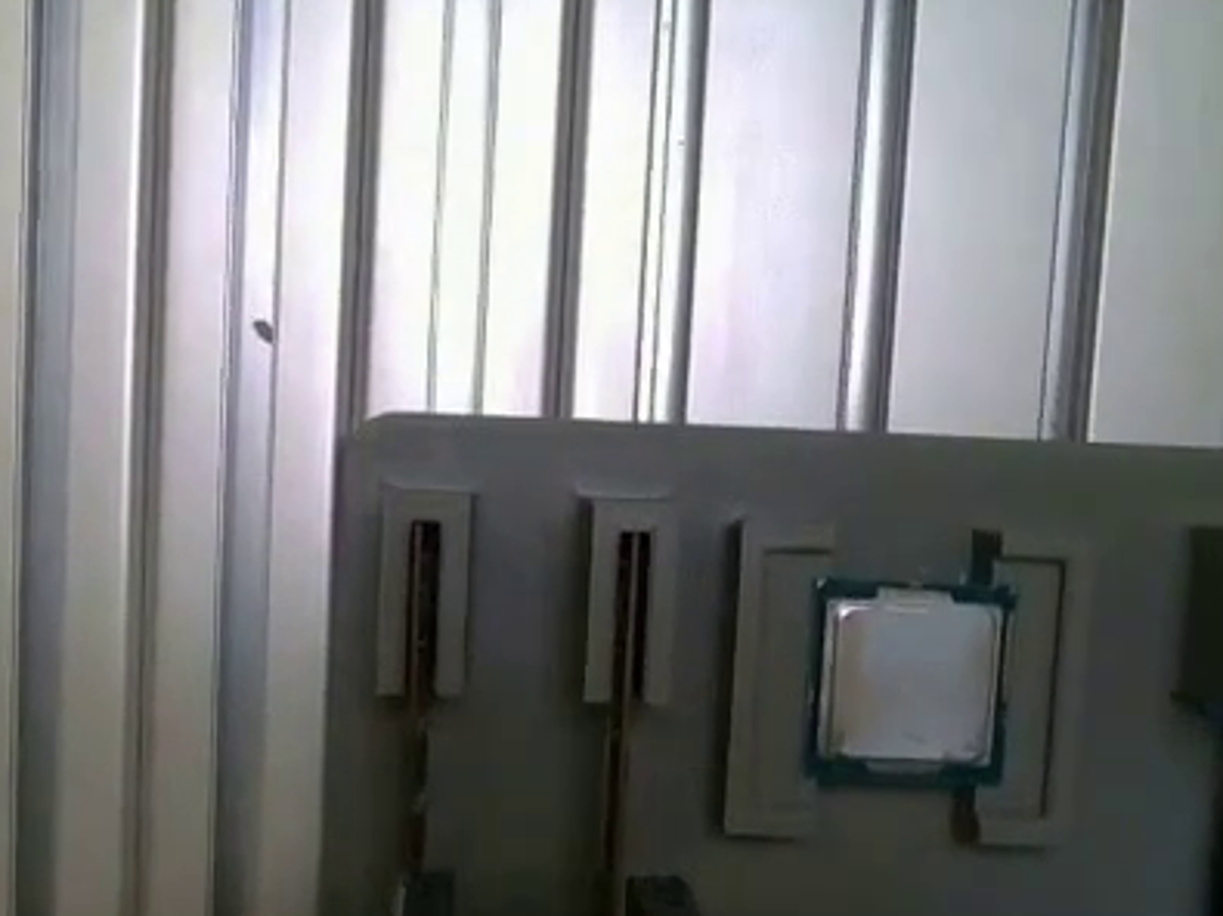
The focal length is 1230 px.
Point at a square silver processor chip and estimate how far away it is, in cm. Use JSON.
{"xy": [908, 676], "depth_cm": 22.0}
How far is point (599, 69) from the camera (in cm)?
23.1
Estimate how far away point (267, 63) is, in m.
0.232
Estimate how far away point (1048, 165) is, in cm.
23.1
